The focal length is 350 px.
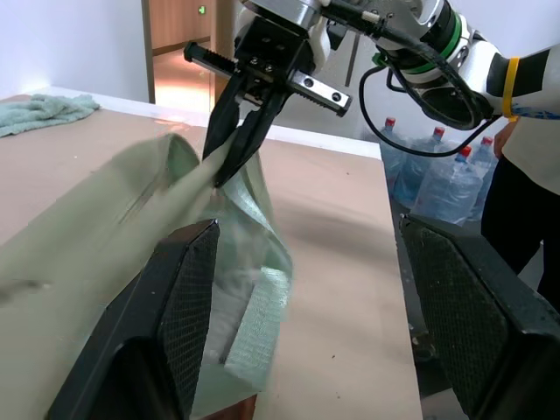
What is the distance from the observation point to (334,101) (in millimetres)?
225

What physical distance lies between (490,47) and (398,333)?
28.5cm

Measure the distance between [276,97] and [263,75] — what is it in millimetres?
16

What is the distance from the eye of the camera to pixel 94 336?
0.194 feet

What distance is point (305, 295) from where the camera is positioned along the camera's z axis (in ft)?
1.125

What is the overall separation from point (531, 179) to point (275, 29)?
0.860 metres

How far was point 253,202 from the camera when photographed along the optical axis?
25.1 cm

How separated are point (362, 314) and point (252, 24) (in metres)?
0.265

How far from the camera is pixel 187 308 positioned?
72 mm

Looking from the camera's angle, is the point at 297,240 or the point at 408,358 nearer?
the point at 408,358

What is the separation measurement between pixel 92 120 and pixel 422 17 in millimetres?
639

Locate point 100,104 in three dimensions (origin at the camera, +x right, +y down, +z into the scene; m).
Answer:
(-0.401, -0.235, 0.767)

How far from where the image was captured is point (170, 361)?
6.2 cm

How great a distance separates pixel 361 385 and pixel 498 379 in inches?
9.18

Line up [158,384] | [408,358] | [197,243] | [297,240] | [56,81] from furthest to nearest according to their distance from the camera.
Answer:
[56,81], [297,240], [408,358], [197,243], [158,384]

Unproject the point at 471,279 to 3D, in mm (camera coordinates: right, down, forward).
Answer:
(37, 14, 67)

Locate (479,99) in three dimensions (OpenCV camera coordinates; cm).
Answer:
(19.1, -10.6, 32.6)

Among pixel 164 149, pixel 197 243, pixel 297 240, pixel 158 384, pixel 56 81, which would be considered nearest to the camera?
pixel 158 384

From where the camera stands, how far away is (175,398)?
0.216 feet

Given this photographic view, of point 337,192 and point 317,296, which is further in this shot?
point 337,192

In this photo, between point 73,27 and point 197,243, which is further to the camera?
point 73,27

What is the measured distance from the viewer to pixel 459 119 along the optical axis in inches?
13.32

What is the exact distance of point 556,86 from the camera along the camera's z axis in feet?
0.982
